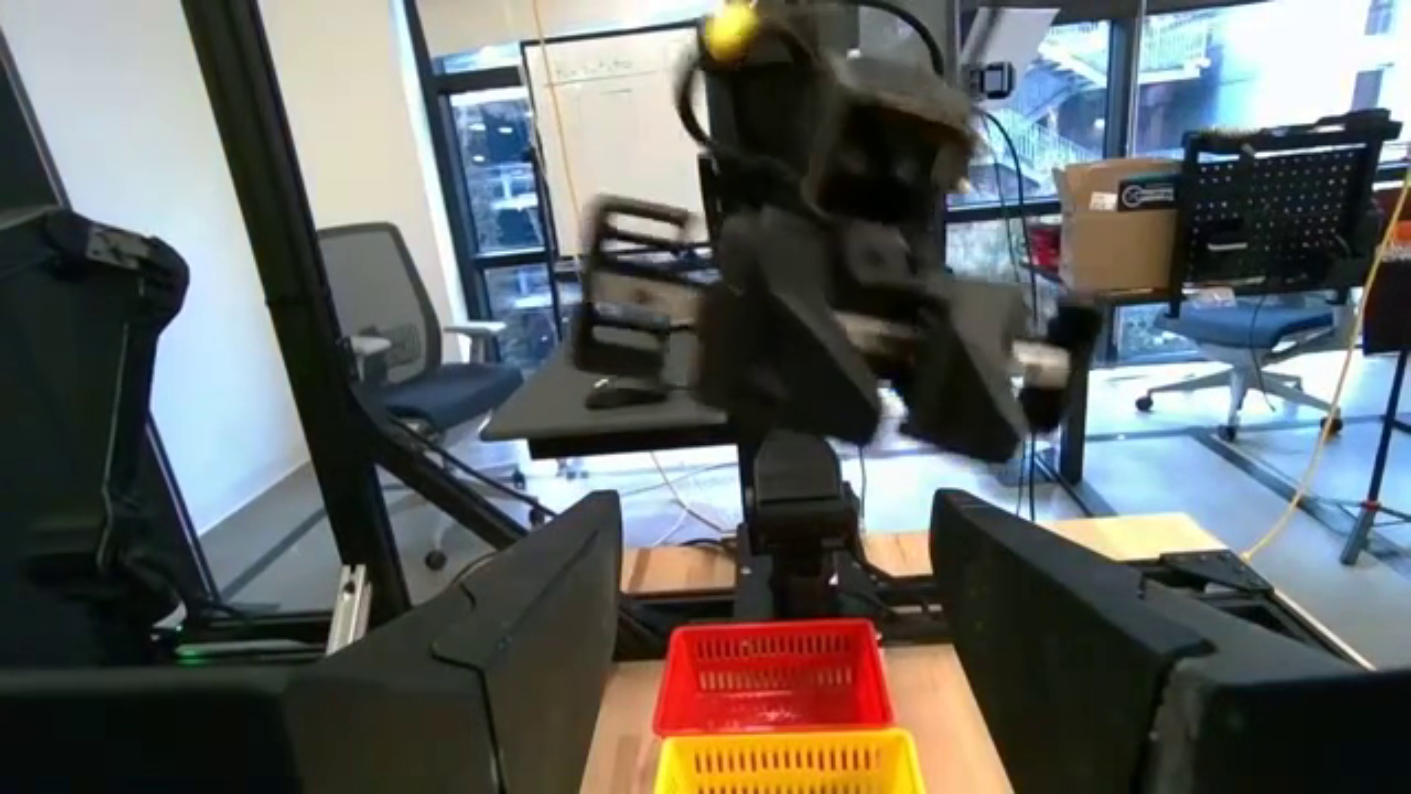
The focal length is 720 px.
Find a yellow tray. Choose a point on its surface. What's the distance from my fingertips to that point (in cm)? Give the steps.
Where the fingertips would meet: pixel (788, 517), depth ≈ 10.9 cm
Yellow tray: pixel (845, 762), depth ≈ 43.8 cm
Ahead = object depth - fingertip depth = 43.8 - 10.9 = 32.9 cm
Right of the fingertips ≈ 6.8 cm
Down from the fingertips ≈ 20.7 cm
Distance = √(ahead² + right² + down²) = √(32.9² + 6.8² + 20.7²) = 39.5 cm
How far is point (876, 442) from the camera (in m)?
0.178
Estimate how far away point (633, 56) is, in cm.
293.6
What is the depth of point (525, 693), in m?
0.067
